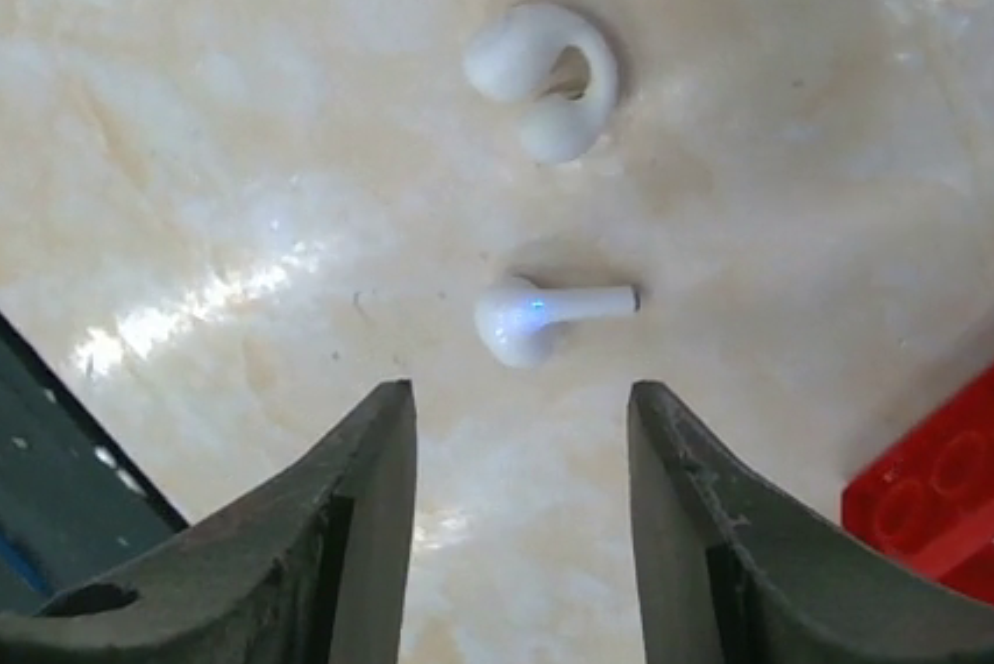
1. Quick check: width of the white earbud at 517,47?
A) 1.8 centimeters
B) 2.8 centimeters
A
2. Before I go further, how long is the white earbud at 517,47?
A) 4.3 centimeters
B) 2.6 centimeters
B
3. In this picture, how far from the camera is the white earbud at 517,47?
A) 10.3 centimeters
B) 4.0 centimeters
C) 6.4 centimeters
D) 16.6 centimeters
D
